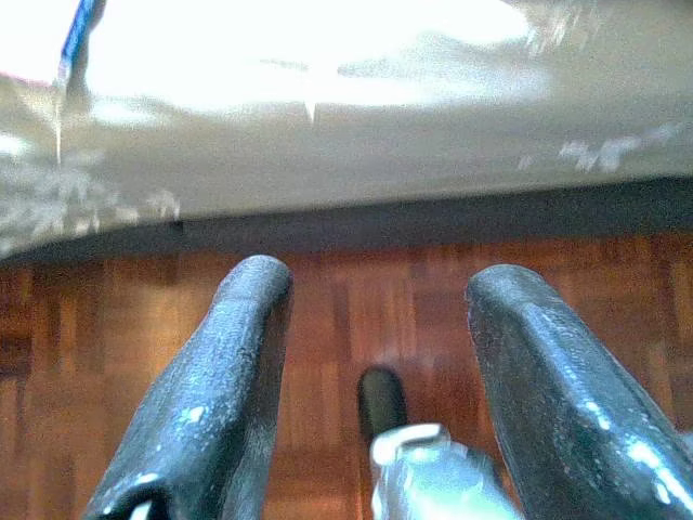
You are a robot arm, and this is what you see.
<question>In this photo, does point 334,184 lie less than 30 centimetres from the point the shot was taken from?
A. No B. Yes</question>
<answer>A</answer>
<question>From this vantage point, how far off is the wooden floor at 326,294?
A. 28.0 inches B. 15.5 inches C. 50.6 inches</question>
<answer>A</answer>
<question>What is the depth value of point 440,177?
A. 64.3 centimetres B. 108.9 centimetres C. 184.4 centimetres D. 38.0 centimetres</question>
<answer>D</answer>
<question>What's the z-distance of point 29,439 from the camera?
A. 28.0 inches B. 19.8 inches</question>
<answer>A</answer>
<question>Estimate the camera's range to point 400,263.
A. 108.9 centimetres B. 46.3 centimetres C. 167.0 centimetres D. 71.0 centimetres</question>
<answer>D</answer>
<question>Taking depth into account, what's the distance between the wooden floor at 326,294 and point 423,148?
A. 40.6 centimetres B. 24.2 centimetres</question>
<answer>A</answer>
